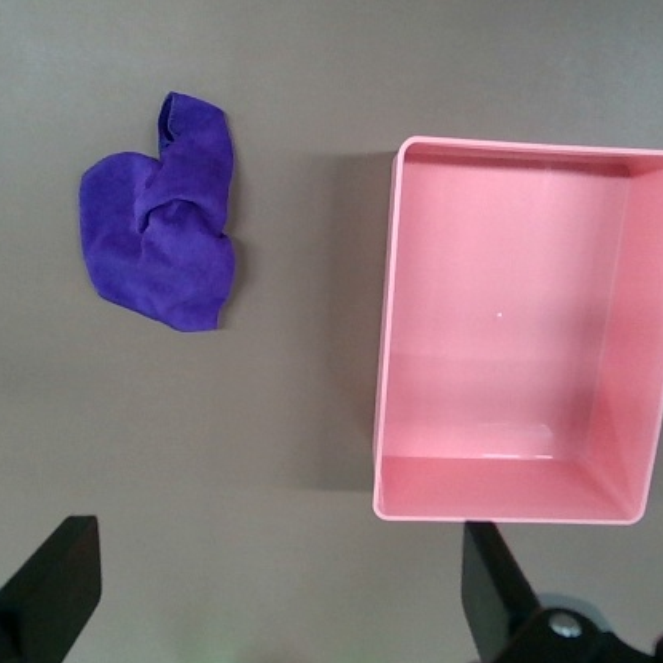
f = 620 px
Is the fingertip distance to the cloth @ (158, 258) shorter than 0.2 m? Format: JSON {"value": false}
